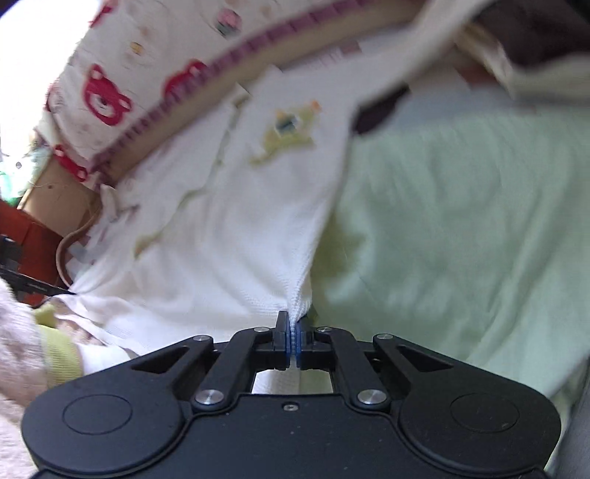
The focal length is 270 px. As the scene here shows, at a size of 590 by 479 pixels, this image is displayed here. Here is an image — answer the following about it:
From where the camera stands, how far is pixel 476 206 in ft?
0.622

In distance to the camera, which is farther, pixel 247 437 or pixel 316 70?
pixel 316 70

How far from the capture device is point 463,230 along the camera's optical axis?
7.46 inches

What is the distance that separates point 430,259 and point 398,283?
0.031 m

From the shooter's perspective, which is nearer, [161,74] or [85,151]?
[161,74]

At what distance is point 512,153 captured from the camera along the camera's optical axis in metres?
0.182

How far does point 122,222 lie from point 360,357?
2.672 ft

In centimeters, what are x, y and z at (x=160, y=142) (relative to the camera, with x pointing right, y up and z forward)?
(-48.3, 40.2, 85.2)

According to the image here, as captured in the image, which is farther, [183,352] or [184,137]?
[184,137]

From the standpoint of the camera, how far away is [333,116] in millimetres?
348

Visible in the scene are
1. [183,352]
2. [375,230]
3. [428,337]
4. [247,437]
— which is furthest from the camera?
[375,230]

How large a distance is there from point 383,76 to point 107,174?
1197 millimetres

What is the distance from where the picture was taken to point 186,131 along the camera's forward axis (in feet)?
2.468

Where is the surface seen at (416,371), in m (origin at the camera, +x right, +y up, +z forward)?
(0.033, -0.032, 0.064)

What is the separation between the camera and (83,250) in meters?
0.801

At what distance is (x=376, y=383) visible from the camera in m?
0.061

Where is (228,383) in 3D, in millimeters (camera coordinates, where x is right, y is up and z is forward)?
(-16, -32, 61)

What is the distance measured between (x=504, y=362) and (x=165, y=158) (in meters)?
0.875

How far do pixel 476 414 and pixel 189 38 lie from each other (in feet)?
2.745

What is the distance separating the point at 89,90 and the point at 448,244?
3.583ft

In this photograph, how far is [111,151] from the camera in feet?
2.786

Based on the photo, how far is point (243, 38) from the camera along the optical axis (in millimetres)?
529

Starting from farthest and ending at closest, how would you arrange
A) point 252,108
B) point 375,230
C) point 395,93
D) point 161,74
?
point 161,74
point 252,108
point 395,93
point 375,230
